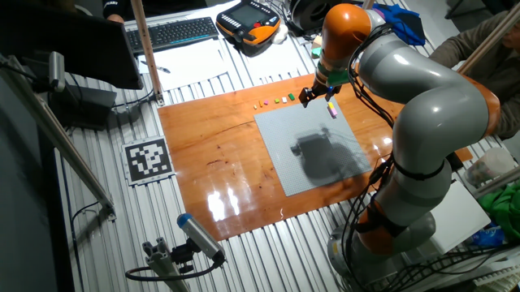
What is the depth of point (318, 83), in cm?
120.1
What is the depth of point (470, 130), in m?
0.701
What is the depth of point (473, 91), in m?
0.724
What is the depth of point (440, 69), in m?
0.797
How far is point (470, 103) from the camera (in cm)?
70.1
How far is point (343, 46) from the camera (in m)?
0.987
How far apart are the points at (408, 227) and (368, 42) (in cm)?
49.3
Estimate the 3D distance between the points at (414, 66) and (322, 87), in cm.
41.4
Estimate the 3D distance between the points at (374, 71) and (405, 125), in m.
0.182
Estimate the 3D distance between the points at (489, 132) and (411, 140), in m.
0.160
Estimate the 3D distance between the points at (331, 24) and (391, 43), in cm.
18.2
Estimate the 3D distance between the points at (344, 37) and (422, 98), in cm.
31.5
